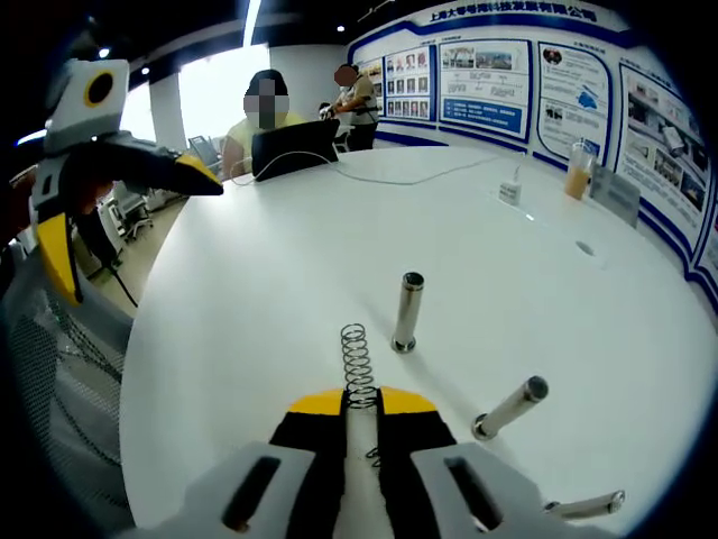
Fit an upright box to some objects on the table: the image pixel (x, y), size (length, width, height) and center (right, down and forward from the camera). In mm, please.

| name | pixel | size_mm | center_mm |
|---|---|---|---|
| silver metal pin | [486, 426] | [16, 11, 58] | [69, 69, 81] |
| silver metal pin | [403, 339] | [12, 12, 57] | [28, 29, 134] |

